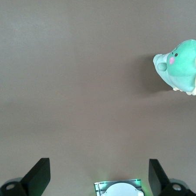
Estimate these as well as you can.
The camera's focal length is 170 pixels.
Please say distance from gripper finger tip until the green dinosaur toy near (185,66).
12.4 in from the fingertips.
